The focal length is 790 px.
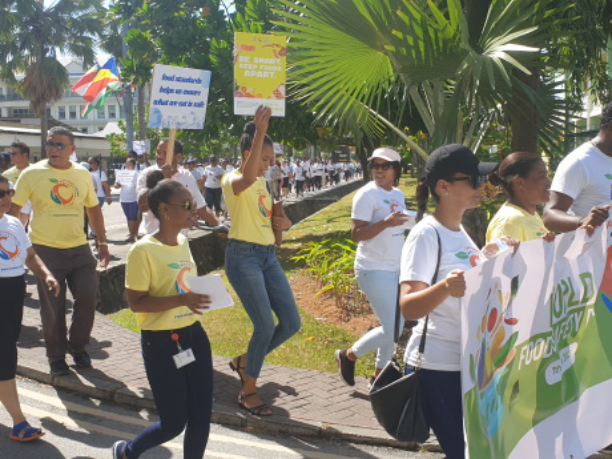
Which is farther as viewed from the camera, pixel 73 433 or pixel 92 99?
pixel 92 99

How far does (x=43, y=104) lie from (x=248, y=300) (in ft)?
118

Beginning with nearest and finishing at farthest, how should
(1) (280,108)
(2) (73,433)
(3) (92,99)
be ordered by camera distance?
(2) (73,433) < (1) (280,108) < (3) (92,99)

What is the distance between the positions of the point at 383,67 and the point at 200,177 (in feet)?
54.6

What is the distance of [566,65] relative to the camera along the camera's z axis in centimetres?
713

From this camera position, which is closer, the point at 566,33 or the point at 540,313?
the point at 540,313

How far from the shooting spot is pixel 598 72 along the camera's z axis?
393 inches

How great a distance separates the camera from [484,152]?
18099 mm

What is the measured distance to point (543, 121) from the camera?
732 centimetres

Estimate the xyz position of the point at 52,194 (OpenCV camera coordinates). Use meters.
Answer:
(-2.01, -0.27, 6.23)

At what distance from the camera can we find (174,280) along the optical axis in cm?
397

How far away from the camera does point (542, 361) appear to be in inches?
137

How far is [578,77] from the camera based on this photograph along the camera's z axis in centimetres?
898

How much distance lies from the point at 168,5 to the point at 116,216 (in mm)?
8832

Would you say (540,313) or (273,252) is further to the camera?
(273,252)

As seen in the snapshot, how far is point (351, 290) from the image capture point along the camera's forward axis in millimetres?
8667

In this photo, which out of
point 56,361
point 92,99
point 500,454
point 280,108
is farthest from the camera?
point 92,99

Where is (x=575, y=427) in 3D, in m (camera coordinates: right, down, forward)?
(1.26, 0.93, 3.70)

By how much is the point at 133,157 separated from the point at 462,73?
13.2 meters

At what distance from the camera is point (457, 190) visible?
3.26 m

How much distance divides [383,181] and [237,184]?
103 centimetres

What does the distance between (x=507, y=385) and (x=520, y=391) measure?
0.42ft

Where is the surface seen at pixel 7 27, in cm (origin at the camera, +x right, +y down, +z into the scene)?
(-1296, -877, 3415)
